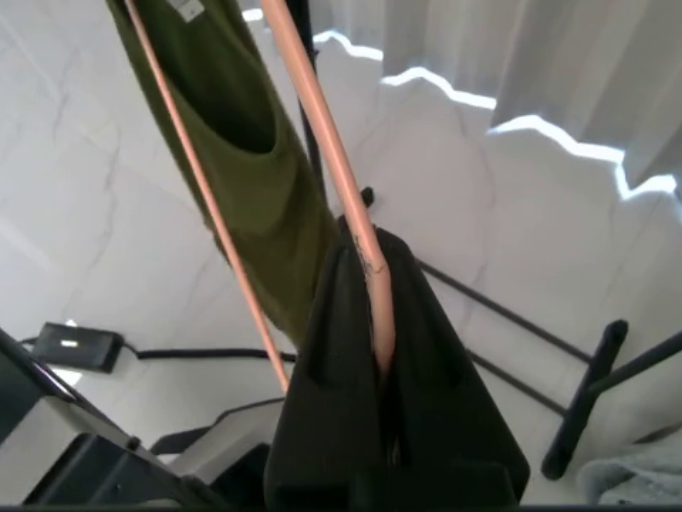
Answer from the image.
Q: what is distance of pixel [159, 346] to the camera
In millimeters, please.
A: 1137 mm or so.
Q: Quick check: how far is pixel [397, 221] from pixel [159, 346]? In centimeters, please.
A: The distance is about 71.1 cm.
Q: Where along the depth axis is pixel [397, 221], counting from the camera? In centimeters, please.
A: That's 131.1 cm.
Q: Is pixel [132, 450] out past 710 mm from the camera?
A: Nope
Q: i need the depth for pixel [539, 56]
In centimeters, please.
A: It's roughly 124.4 cm from the lens.
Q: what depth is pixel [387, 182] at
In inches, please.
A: 54.4 in from the camera.
